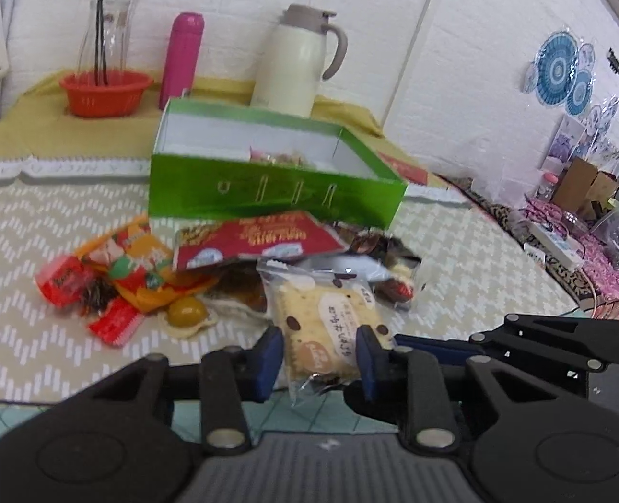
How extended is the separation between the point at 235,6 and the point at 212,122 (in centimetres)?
34.1

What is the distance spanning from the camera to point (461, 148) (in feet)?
3.423

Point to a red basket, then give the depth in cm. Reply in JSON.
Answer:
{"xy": [106, 92], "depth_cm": 46.5}

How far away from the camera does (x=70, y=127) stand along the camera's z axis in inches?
17.62

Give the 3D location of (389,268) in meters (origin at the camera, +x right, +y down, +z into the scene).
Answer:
(0.072, 0.016, 0.315)

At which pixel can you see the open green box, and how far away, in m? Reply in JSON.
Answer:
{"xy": [274, 183], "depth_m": 0.342}

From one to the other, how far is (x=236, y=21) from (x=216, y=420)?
76.8 cm

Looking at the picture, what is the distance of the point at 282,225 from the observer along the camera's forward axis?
1.000 ft

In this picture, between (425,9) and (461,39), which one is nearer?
(425,9)

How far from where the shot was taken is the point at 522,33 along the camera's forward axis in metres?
0.830

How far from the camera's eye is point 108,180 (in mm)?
358

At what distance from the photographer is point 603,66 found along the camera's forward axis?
3.346 feet

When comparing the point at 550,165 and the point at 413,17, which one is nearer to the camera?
the point at 413,17

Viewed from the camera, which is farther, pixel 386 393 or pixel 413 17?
pixel 413 17

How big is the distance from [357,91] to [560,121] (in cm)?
96.8

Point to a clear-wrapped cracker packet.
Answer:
(329, 324)

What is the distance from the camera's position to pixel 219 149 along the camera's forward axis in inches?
19.72

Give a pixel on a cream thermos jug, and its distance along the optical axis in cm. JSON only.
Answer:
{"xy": [295, 63], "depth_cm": 61.9}

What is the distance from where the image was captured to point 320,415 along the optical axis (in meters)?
0.209

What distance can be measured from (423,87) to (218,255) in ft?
2.758

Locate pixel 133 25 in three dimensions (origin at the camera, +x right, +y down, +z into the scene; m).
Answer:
(-0.362, -0.448, 0.548)

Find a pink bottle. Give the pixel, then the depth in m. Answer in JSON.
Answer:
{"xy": [181, 58], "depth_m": 0.561}
